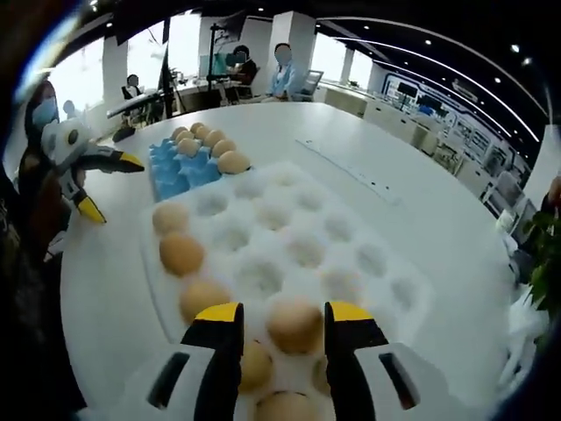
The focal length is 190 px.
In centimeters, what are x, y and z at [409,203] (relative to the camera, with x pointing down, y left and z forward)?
(-2.7, -25.5, 31.1)

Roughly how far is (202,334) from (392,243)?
25.6cm

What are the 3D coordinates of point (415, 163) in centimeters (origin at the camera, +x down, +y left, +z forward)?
(-18.3, -45.2, 49.3)

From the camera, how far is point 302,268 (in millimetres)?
160

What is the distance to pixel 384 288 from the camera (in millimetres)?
152

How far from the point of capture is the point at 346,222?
20.8 centimetres

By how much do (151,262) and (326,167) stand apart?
33.4cm

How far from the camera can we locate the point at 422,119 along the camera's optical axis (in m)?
1.71

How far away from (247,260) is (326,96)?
126.08 inches

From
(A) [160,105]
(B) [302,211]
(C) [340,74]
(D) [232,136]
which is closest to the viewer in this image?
(B) [302,211]

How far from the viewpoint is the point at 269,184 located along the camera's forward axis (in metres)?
0.24

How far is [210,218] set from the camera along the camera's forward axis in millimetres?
185

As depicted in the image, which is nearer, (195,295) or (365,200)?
(195,295)

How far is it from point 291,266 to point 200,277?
3.17 inches

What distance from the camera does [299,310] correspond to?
119mm

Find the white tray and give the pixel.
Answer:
(351,219)

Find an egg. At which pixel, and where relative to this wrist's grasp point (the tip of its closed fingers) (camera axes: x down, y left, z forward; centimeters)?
(294, 323), offset (1.6, 0.4, -1.7)

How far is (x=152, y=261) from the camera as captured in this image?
0.14 metres

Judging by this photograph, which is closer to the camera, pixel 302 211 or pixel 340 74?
pixel 302 211
